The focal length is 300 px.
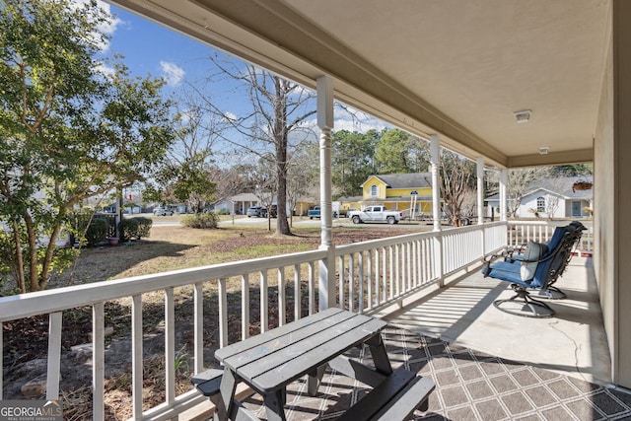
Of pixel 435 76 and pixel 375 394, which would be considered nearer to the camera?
pixel 375 394

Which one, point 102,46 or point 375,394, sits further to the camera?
point 102,46

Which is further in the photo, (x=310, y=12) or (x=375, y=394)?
(x=310, y=12)

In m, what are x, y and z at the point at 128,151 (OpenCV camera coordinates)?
(-2.51, -0.80, 4.01)

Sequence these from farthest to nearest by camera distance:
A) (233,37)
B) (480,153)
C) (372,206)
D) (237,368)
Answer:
1. (372,206)
2. (480,153)
3. (233,37)
4. (237,368)

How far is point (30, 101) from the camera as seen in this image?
9.99ft

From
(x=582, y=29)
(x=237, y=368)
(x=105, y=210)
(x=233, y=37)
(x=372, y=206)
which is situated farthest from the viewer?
(x=372, y=206)

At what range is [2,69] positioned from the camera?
9.25ft

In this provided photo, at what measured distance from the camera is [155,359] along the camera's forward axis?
9.18 ft

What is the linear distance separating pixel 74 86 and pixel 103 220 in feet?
14.5

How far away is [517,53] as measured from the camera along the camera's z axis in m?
2.82

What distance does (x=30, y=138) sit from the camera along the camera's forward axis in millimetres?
2918

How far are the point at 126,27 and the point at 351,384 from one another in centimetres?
493

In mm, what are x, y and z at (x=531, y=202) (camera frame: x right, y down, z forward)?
(17267, -629, 23797)

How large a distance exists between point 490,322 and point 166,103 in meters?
5.16

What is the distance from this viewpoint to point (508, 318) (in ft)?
10.8

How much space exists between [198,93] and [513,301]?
7.33m

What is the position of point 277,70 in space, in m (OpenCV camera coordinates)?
(-0.32, -1.16, 2.48)

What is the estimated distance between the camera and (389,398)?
137 centimetres

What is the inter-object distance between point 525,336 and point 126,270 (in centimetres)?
637

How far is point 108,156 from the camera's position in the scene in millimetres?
3879

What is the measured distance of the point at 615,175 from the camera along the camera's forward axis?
202 centimetres

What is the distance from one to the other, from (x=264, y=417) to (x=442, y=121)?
4.56 metres
